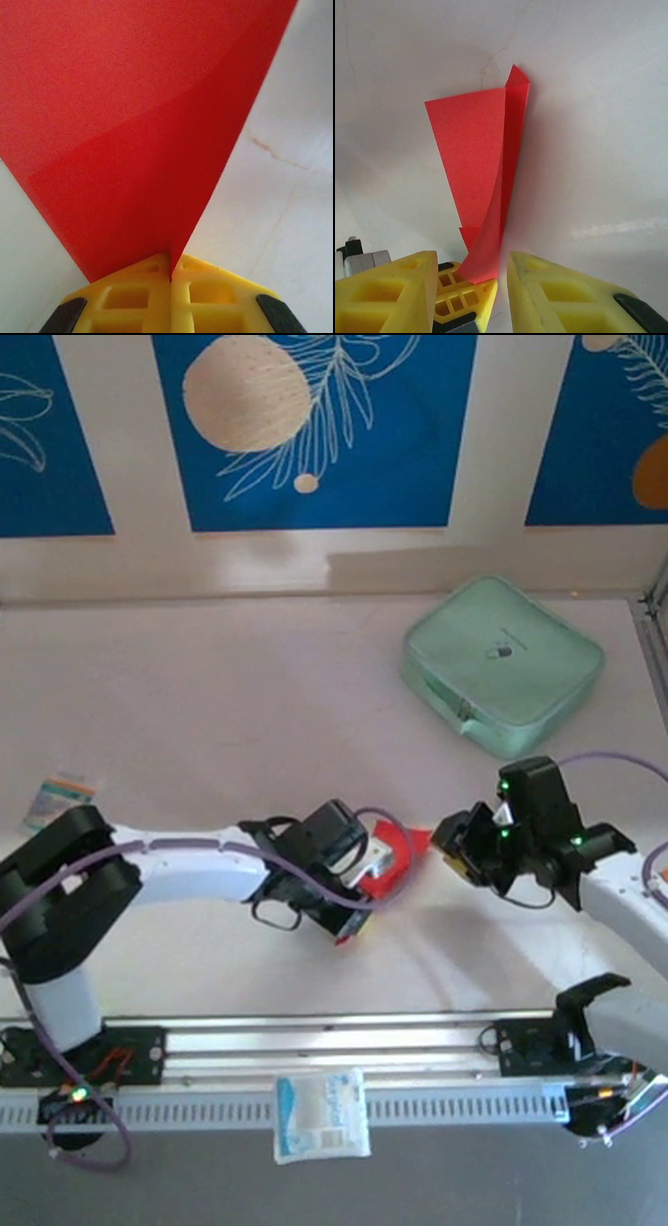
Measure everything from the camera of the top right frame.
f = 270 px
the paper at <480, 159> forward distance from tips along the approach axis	0.093m
